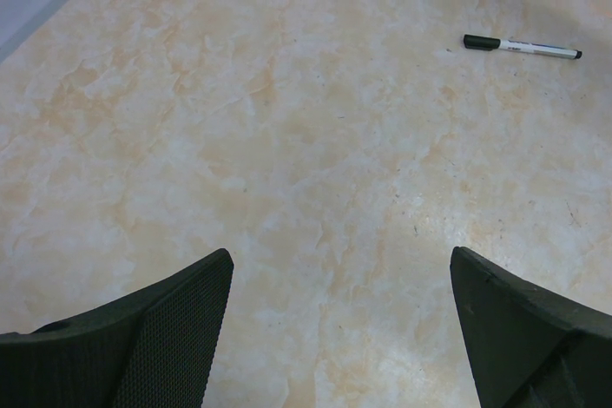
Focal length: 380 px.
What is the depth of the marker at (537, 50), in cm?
46.1
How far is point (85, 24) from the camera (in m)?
0.421
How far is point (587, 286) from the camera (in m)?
0.377
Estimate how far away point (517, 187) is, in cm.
40.0
